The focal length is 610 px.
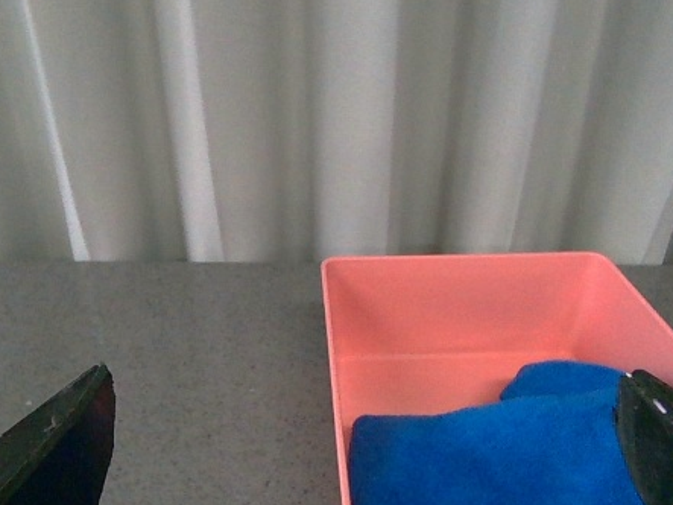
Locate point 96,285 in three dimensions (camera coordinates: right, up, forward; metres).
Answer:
(-0.270, -0.037, 0.667)

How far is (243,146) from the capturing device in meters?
0.652

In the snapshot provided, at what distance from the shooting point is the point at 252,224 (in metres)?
0.705

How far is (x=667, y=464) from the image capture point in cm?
8.9

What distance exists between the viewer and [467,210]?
0.688 meters

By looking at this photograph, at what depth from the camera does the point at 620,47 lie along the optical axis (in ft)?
2.024

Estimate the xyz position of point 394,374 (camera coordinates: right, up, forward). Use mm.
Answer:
(51, -109, 542)

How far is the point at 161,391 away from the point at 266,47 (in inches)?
13.79

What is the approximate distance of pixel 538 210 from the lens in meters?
0.692

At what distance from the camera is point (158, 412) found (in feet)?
1.628

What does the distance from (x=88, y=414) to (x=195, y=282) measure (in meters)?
0.604

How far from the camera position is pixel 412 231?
72.1 centimetres

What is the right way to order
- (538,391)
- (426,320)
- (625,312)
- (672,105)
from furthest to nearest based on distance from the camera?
1. (672,105)
2. (426,320)
3. (625,312)
4. (538,391)

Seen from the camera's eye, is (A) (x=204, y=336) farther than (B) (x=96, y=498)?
Yes

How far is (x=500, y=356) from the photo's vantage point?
571 mm

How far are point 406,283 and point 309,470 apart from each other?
0.177 m

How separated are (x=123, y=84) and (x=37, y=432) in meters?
0.621

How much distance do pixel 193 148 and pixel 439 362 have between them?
0.338 metres

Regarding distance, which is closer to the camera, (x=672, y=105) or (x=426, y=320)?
(x=426, y=320)

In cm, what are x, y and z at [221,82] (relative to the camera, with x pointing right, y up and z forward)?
(-11.7, 17.2, 60.8)

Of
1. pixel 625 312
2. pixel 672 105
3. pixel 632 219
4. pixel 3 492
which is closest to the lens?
pixel 3 492

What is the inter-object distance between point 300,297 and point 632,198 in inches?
14.92
